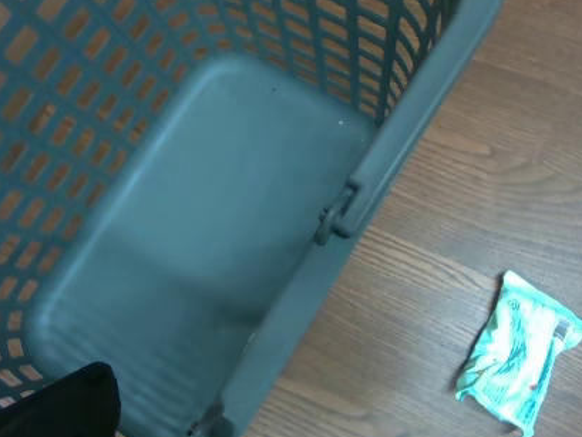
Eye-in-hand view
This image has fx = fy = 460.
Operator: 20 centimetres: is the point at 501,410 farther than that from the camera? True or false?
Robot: true
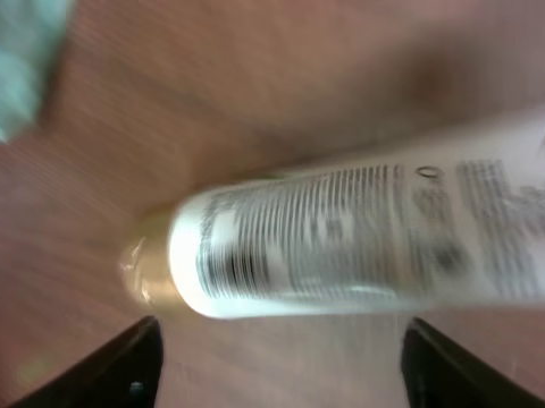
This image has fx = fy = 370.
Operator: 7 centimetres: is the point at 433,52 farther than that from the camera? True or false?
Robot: true
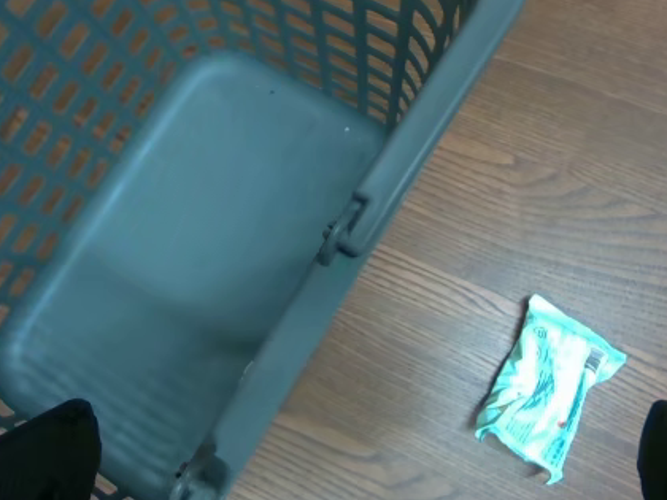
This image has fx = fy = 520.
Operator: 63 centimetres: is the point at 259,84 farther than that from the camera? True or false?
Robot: false
